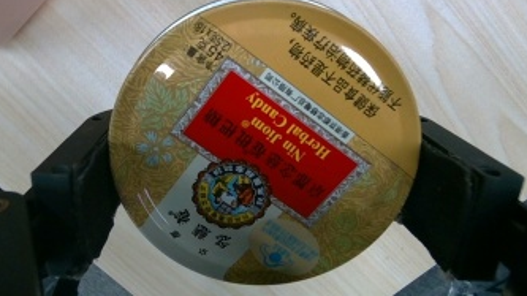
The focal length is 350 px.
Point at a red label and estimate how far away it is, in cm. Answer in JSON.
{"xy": [242, 127], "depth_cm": 6.6}
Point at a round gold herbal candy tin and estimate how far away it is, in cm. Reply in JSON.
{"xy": [266, 130], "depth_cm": 6.6}
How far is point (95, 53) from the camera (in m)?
0.193
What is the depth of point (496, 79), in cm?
20.0
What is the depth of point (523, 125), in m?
0.207
